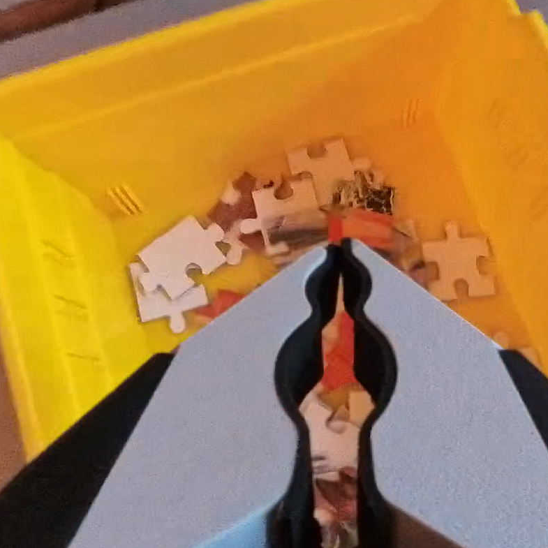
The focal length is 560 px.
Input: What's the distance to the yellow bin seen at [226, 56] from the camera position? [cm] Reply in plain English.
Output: Close to 22.8 cm.
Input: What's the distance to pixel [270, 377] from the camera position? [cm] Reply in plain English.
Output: Close to 9.1 cm.
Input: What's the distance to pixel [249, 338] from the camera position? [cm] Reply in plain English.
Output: Close to 10.1 cm.
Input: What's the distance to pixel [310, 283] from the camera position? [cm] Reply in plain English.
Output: Close to 11.6 cm.
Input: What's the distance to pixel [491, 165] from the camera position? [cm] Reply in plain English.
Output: Close to 25.8 cm.
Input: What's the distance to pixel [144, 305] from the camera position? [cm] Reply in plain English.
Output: Close to 29.3 cm.
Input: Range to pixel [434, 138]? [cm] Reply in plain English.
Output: It's roughly 29.9 cm from the lens.
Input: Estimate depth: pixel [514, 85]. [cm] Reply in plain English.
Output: It's about 22.1 cm away.
